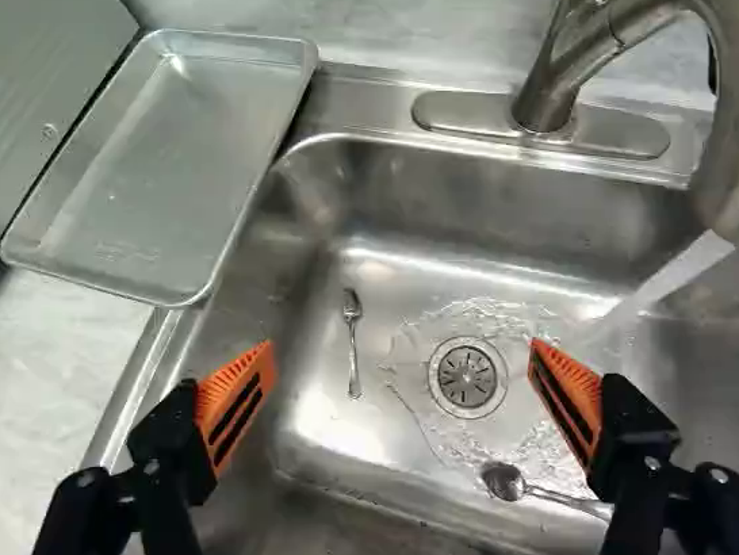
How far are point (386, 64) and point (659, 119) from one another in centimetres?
28.6

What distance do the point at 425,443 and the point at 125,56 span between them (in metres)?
0.59

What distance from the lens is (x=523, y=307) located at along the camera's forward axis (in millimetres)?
426

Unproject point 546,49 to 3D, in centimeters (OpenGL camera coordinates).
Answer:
(13.8, 17.8, -23.2)

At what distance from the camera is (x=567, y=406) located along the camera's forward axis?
0.13 m

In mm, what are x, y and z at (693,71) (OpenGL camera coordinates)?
(314, 201, -269)

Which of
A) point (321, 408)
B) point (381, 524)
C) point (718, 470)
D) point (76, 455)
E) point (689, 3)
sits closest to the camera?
point (718, 470)

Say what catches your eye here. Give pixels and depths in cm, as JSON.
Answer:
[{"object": "curved brushed-metal faucet", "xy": [582, 45], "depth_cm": 19.5}, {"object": "small silver metal spoon", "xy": [506, 482], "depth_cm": 38.0}, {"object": "stainless steel sink", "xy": [389, 282], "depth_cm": 46.8}]

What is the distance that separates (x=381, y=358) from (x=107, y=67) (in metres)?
0.47

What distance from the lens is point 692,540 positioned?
88 mm

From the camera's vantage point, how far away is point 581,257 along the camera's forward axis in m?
0.37

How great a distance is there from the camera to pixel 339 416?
1.437 ft

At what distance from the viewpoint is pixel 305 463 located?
1.375 feet

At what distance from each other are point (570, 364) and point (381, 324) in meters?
0.33

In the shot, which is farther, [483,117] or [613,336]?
[613,336]

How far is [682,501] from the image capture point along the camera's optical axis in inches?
3.49

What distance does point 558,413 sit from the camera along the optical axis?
0.14 meters

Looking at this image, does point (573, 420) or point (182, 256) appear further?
point (182, 256)
